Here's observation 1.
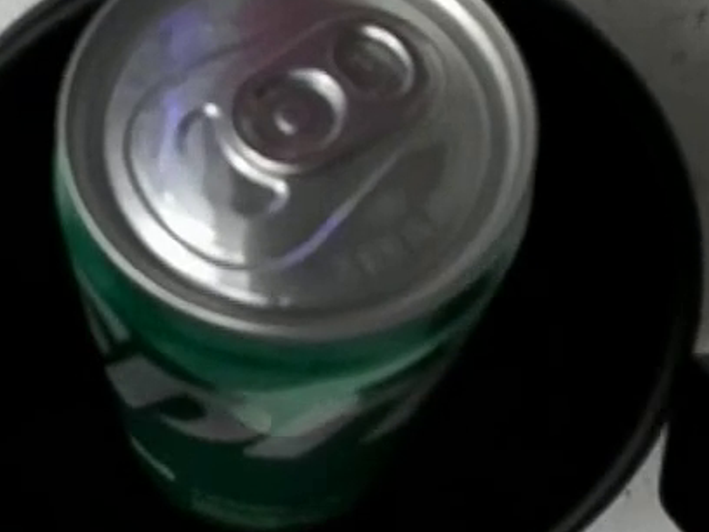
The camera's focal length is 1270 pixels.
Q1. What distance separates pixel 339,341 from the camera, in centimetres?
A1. About 14.5 centimetres.

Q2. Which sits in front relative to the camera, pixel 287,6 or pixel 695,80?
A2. Pixel 287,6.

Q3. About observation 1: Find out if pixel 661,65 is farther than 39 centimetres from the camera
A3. Nope.

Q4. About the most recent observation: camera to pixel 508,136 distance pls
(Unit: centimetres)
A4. About 14.9 centimetres.

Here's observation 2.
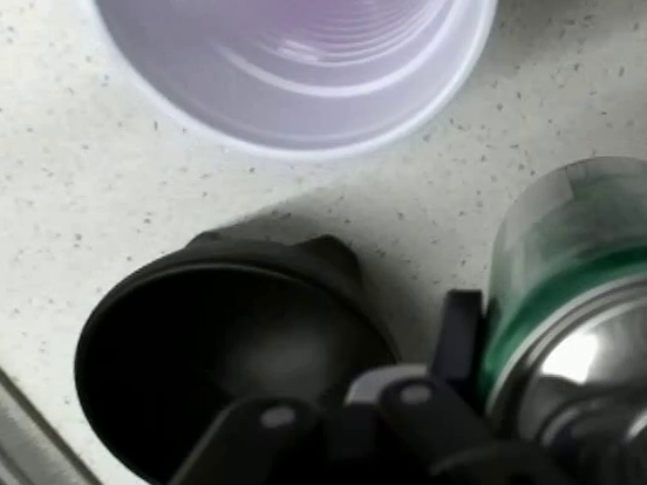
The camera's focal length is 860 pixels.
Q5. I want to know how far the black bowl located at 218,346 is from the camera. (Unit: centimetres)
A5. About 33.2 centimetres.

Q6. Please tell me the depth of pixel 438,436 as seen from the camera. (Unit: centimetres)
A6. About 11.3 centimetres.

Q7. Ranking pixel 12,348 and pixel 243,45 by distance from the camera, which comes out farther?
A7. Pixel 12,348.

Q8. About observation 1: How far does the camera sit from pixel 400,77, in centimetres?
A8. About 14.7 centimetres.

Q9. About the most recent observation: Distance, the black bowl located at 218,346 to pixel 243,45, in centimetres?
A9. About 13.7 centimetres.

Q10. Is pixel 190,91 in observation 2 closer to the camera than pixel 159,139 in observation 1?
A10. Nope.

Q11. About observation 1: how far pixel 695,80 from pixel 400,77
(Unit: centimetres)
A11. About 12.1 centimetres.

